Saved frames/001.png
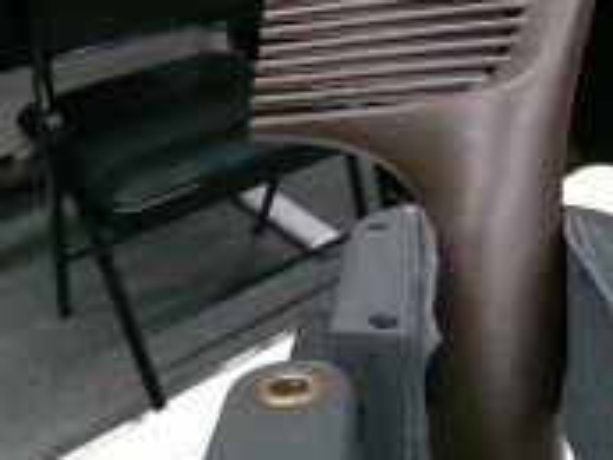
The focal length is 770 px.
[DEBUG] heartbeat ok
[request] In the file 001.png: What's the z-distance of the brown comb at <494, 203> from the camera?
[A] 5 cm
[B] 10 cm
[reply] B
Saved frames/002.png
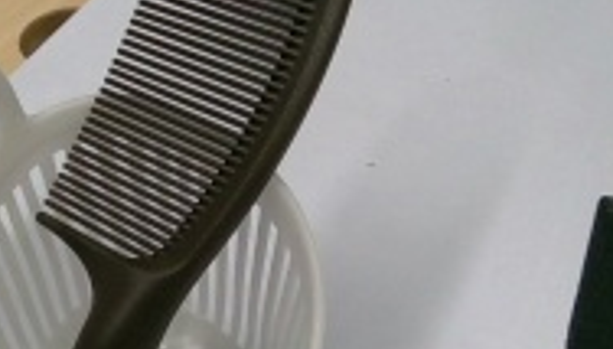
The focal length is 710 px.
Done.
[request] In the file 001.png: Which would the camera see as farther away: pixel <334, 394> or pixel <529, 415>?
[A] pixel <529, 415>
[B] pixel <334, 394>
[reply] A
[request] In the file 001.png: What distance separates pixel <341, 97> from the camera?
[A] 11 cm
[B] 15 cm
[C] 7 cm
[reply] A
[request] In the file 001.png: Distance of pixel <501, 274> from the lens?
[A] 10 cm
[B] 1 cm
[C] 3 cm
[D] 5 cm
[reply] A
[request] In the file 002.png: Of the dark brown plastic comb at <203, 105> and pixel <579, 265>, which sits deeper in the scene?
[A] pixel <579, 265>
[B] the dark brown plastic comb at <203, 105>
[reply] A
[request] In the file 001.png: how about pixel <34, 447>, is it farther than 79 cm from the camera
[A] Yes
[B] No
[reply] A
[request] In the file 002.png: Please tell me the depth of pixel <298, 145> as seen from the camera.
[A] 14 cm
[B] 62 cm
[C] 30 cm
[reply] C
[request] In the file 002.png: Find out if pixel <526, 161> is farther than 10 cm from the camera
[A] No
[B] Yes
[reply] B
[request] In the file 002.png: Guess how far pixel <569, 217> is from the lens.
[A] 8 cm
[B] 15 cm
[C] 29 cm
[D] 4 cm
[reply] C
